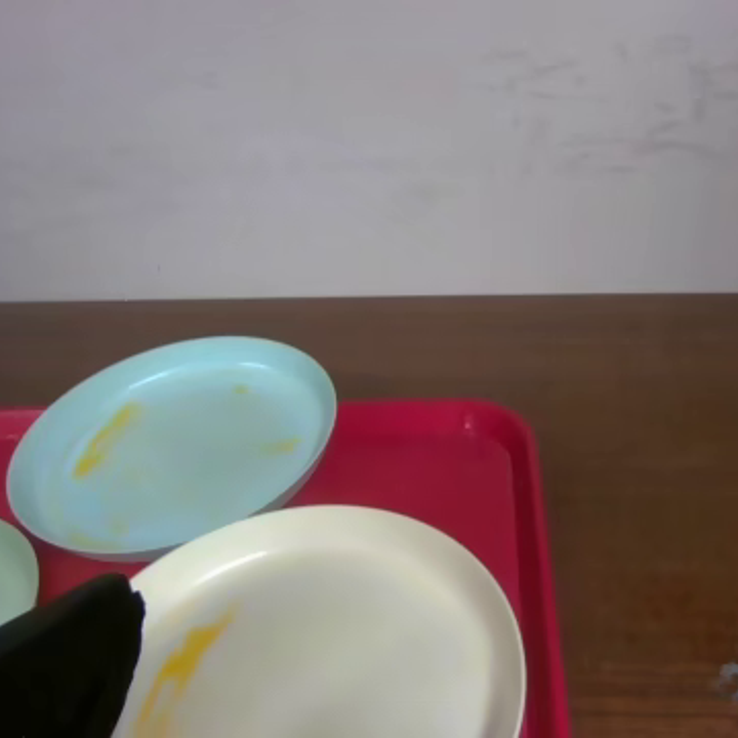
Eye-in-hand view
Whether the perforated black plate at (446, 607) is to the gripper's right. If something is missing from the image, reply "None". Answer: None
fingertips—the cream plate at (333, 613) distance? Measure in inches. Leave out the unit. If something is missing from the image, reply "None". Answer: 8.9
